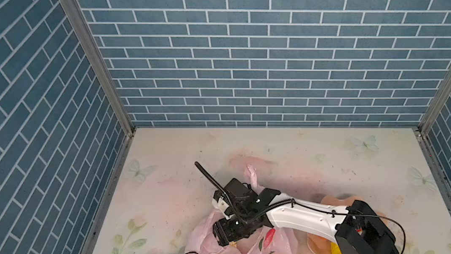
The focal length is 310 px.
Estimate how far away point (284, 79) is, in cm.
109.7
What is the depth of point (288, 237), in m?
0.81
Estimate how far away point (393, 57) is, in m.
1.03
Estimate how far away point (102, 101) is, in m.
1.09
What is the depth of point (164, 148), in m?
1.19
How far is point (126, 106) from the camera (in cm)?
118.9
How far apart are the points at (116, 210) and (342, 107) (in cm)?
88.2
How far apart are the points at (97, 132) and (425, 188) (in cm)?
113.6
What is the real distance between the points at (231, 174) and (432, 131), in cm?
81.6
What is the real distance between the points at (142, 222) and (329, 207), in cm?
63.5
